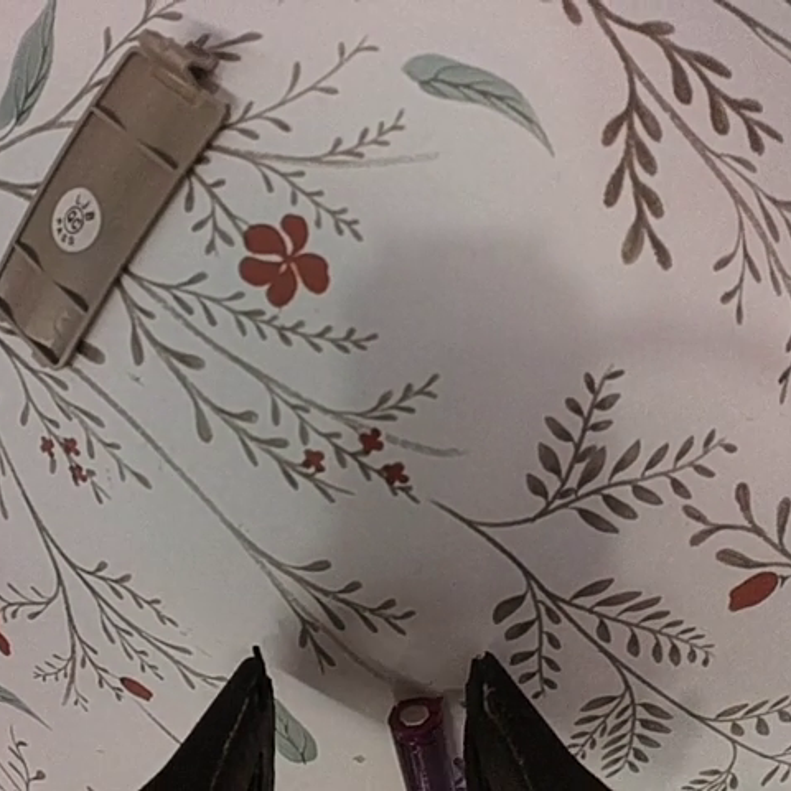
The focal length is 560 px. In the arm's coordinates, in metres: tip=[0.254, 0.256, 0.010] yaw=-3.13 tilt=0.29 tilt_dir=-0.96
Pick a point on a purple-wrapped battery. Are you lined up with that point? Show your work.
Purple-wrapped battery: at (417, 720)
Going straight down, the gripper lands at: (370, 666)
Gap right in the picture ≈ 0.010 m
Gap up in the picture ≈ -0.010 m
Picture right, in the arm's axes = (cos(yaw), sin(yaw)) = (cos(-3.13), sin(-3.13)) = (-1.000, -0.012)
Picture up, in the arm's axes = (-sin(yaw), cos(yaw)) = (0.012, -1.000)
Move = gap right × picture right + gap up × picture up = 0.010 × (-1.000, -0.012) + (-0.010) × (0.012, -1.000) = (-0.010, 0.010) m
Goal = tip + move = (0.254, 0.256) + (-0.010, 0.010) = (0.244, 0.266) m
Length of the move = √((-0.010)² + 0.010²) = 0.014 m
Lined up (within 0.02 m)? 0.014 < 0.02, so yes
